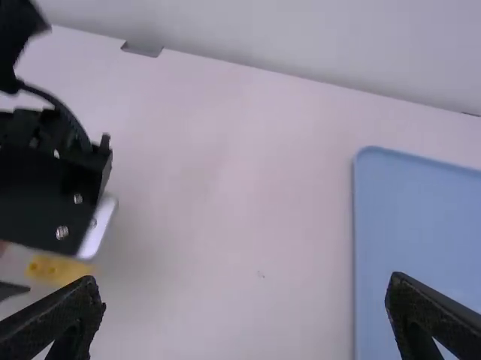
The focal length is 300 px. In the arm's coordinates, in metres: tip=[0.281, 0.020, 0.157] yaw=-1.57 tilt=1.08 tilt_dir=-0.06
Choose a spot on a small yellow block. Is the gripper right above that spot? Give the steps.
Small yellow block: pixel (57, 270)
Going straight down, the gripper lands at: (218, 356)
Offset right in the image ≈ -0.147 m
Offset up in the image ≈ 0.063 m
Image right, in the arm's axes = (cos(yaw), sin(yaw)) = (cos(-1.57), sin(-1.57)) = (0.001, -1.000)
Image up, in the arm's axes = (-sin(yaw), cos(yaw)) = (1.000, 0.001)
Move = offset right · image right + offset up · image up = -0.147 · (0.001, -1.000) + 0.063 · (1.000, 0.001) = (0.063, 0.147) m
Goal = tip + move = (0.281, 0.020) + (0.063, 0.147) = (0.344, 0.167) m
Length of the move = √(0.063² + 0.147²) = 0.160 m
Lined up (within 0.02 m)? 0.160 ≥ 0.02, so no
